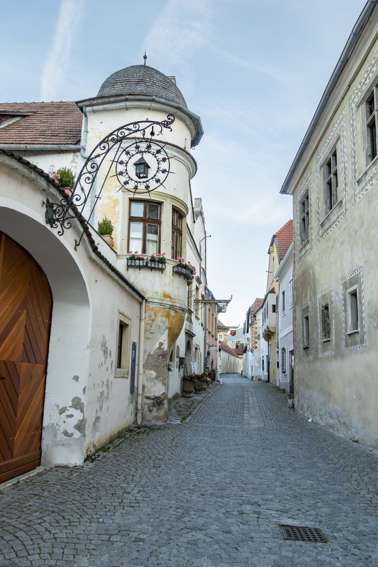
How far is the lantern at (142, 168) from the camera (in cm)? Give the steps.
Endpoints: (142, 156), (142, 178)
Actual size ≈ 38.1 cm
Size in the image = 178 - 156 = 22 px
Focal length ≈ 490 px
Distance from the camera = focal length · actual size / size in the image = 490 · 38.1 / 22 = 848.6 cm
